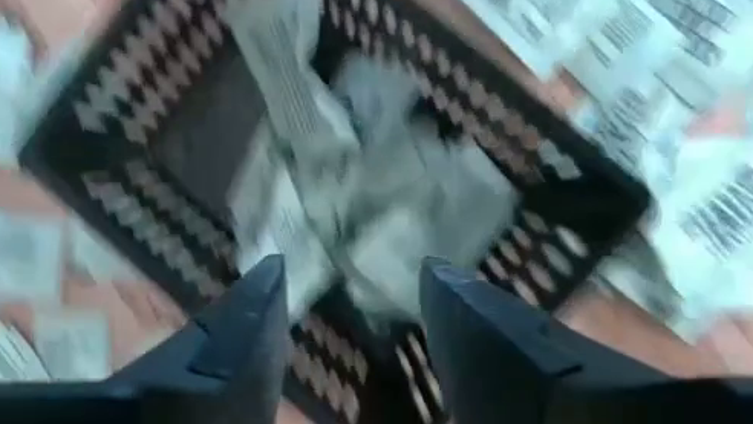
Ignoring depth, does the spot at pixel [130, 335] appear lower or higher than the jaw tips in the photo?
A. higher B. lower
B
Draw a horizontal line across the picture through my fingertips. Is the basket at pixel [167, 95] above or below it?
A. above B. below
A
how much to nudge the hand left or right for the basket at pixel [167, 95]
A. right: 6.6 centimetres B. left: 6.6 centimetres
B
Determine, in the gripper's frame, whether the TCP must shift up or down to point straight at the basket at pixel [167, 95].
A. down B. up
B
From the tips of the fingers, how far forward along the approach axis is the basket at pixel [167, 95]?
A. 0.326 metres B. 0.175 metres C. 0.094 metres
C
